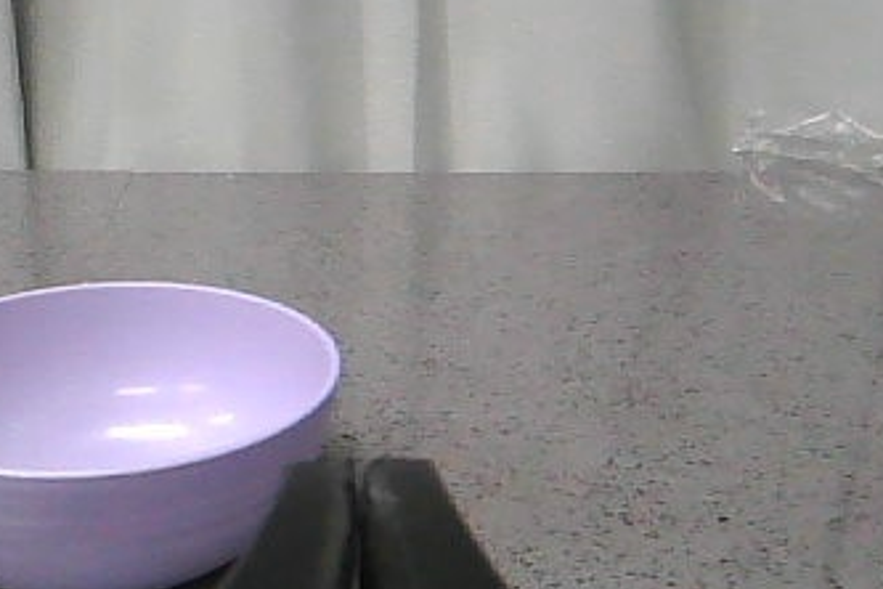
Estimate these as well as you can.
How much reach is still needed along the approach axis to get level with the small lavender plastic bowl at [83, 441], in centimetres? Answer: Approx. 26.2 cm.
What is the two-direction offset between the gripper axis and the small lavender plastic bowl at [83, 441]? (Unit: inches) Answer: 3.3 in left, 5.5 in down.
